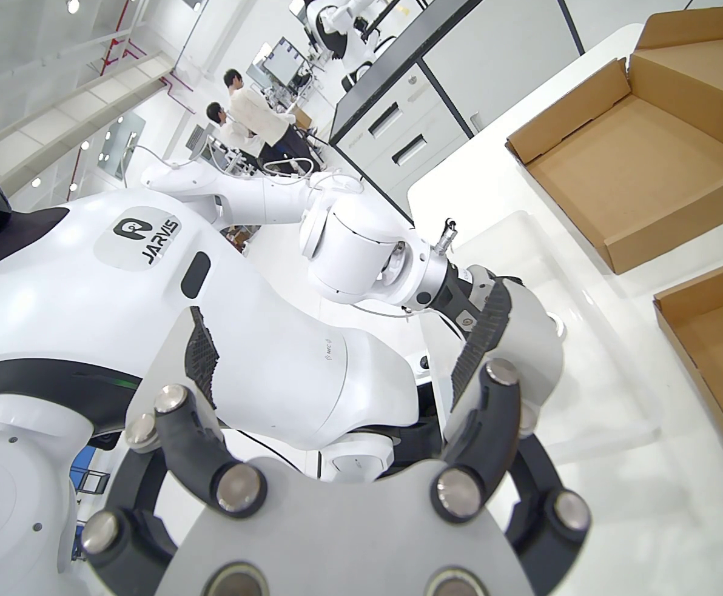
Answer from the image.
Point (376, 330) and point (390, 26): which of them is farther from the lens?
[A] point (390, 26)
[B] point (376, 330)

A

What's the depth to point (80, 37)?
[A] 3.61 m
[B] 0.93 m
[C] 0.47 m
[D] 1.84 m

A

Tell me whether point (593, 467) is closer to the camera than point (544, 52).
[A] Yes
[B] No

A

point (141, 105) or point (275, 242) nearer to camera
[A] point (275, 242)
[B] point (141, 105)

A

